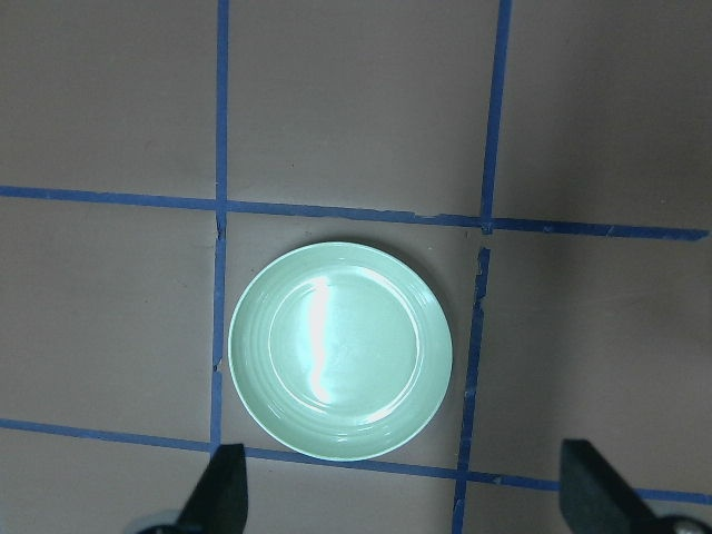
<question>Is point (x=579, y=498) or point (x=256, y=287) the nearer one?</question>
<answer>point (x=579, y=498)</answer>
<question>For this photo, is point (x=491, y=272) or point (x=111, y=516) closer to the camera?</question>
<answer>point (x=491, y=272)</answer>
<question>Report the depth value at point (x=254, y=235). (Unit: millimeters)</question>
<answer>479 mm</answer>
